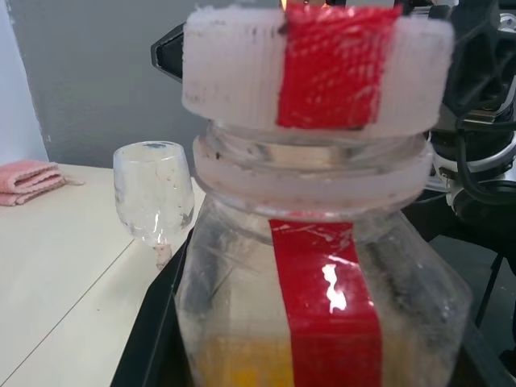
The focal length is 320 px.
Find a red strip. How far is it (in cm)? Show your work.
Pixel: (337, 44)
Endpoints: (285, 63), (382, 70)
Span in the image = sqrt((382 - 285)^2 + (70 - 63)^2) = 97 px
Real span: about 1.8 cm
Depth = focal length * real span / span in the image = 320 * 1.8 / 97 = 5.9 cm
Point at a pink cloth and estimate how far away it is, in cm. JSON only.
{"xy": [26, 179], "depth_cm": 56.4}
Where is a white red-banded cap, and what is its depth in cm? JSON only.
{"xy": [264, 68], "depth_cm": 6.1}
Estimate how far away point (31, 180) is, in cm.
56.9
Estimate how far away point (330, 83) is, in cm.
6.0
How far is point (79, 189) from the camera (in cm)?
60.1
